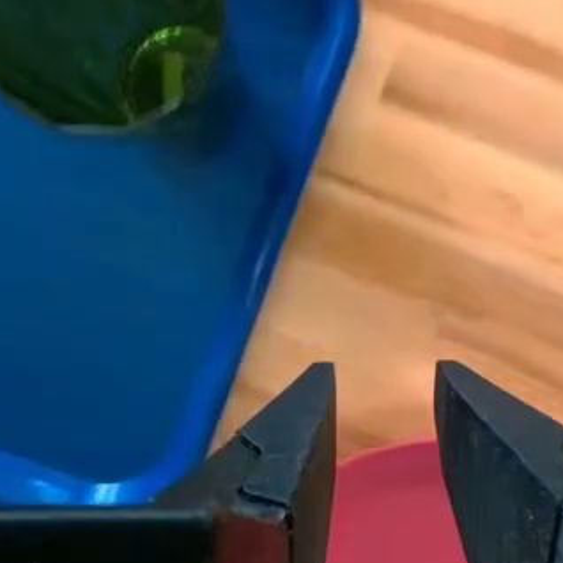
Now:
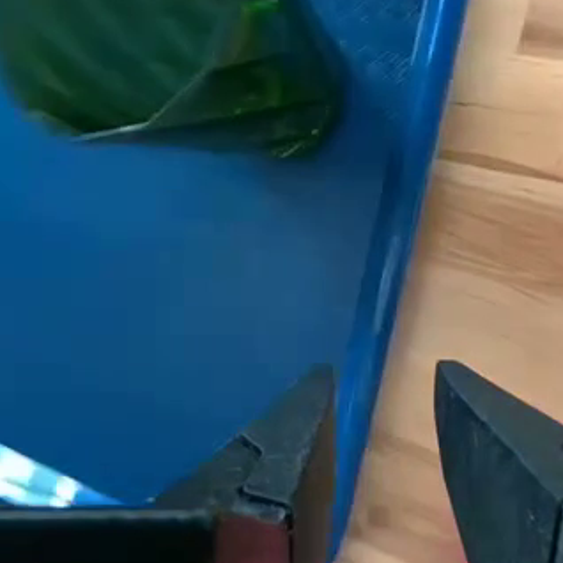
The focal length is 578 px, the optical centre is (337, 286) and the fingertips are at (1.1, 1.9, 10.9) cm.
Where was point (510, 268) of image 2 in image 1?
[349, 263]
